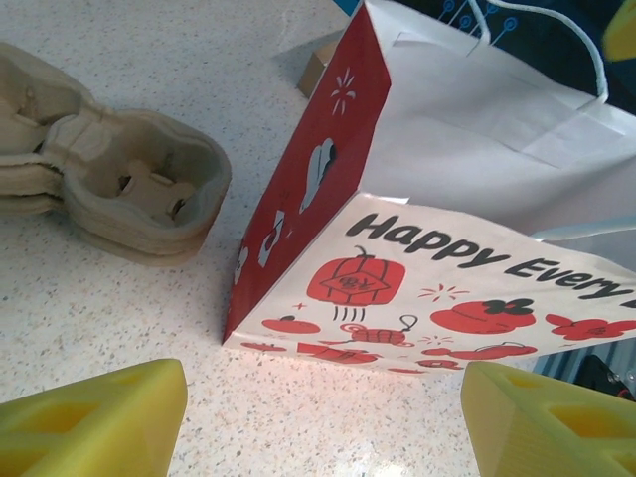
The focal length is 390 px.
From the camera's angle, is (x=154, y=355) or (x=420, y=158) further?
(x=154, y=355)

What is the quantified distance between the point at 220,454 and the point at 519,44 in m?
0.641

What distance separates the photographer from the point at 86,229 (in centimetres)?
26.9

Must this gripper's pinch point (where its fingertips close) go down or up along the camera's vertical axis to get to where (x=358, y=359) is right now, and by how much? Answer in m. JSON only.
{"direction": "down", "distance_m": 0.069}

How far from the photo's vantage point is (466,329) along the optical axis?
23.2 centimetres

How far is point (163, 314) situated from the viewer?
1.079 ft

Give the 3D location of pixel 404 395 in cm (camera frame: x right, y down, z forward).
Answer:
(8.6, 15.4, 37.9)

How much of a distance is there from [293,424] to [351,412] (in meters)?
0.056

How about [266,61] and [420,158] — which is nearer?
[420,158]

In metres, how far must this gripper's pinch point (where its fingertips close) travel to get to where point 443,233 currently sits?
0.072

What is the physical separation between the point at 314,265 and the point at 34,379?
0.247m

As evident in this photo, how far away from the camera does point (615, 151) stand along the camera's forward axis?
235mm

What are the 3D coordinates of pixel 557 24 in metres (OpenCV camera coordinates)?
(0.326, -0.290, 0.519)

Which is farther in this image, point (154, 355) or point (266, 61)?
point (266, 61)

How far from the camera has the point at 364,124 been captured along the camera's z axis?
14.2 centimetres

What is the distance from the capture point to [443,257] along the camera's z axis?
0.503ft

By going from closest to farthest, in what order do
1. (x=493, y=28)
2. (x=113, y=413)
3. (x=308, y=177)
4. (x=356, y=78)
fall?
1. (x=113, y=413)
2. (x=356, y=78)
3. (x=308, y=177)
4. (x=493, y=28)

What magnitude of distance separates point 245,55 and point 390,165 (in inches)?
13.38

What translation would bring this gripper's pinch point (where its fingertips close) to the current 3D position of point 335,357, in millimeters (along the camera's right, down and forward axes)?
(14, 68, 238)

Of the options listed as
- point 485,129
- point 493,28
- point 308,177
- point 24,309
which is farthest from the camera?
point 493,28

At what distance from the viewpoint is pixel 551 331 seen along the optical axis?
0.223 m

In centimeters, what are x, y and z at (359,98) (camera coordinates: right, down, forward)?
(1.6, -5.5, 15.4)

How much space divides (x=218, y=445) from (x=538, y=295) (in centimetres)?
25.7

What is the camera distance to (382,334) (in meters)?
0.254

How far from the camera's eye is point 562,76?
21.44 inches

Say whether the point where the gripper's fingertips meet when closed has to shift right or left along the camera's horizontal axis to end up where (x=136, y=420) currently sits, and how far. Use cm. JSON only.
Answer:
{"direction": "left", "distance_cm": 3.5}

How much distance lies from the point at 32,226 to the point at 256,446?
0.261 m
